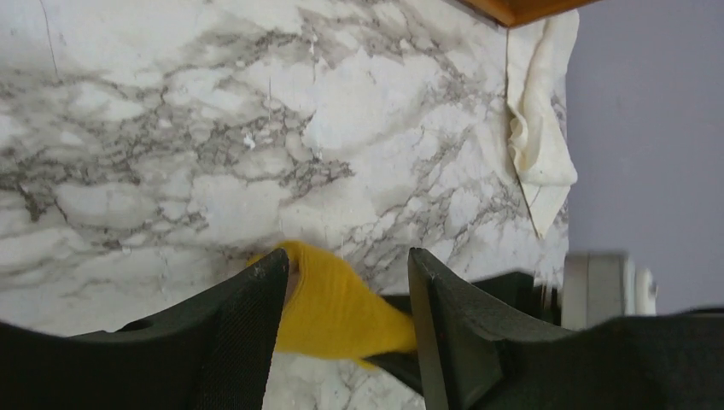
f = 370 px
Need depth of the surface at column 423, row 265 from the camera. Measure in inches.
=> 4.8 in.
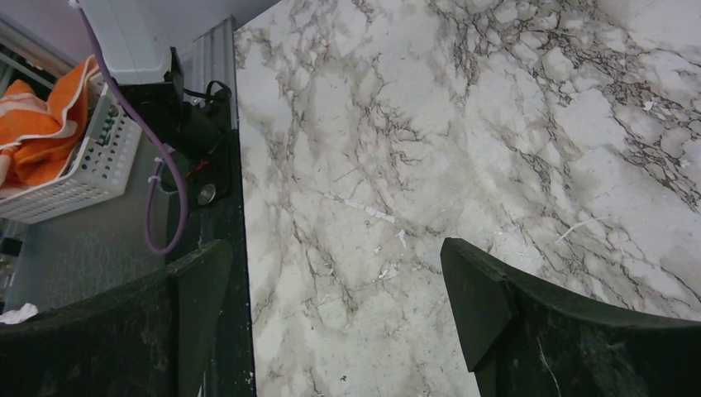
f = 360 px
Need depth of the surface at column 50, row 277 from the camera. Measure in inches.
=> 22.4 in.
